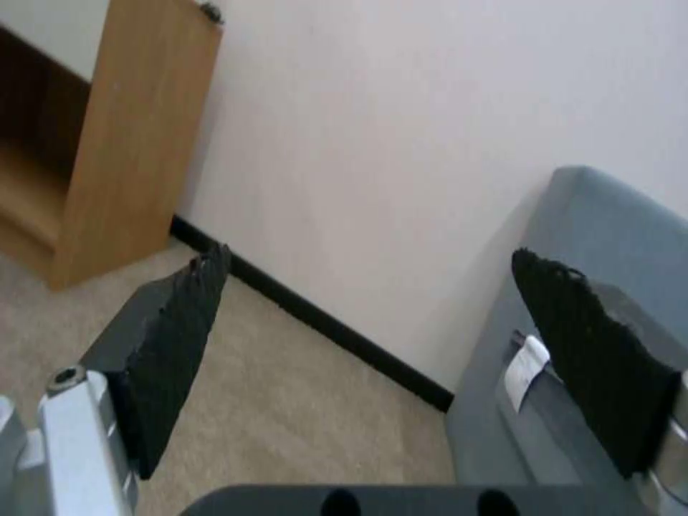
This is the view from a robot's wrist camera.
camera depth of the surface at [673, 450]: 0.071 m
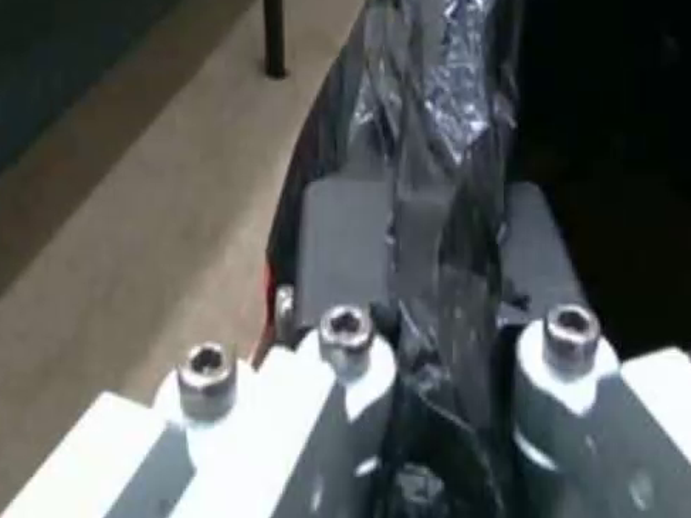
camera depth of the surface at [494, 318]: 0.096 m
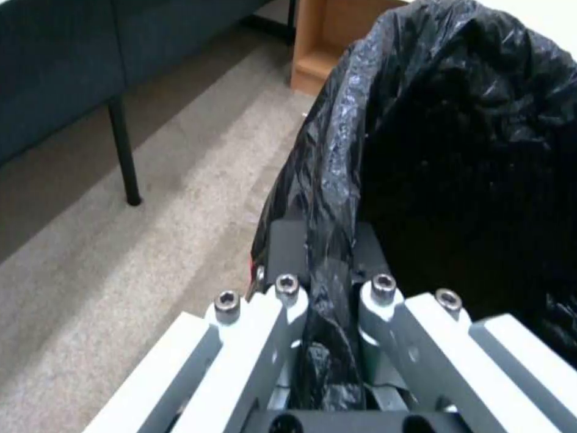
camera depth of the surface at [356, 18]: 1.138 m
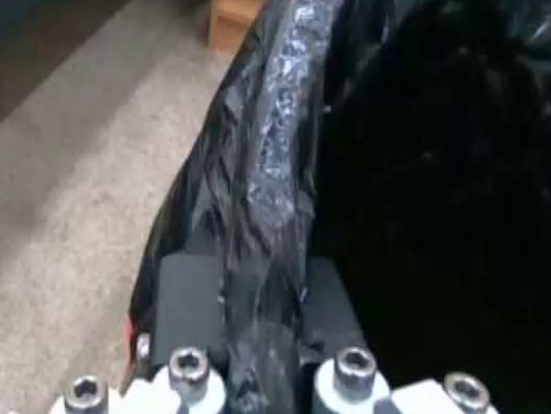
camera depth of the surface at [422, 289]: 0.227 m
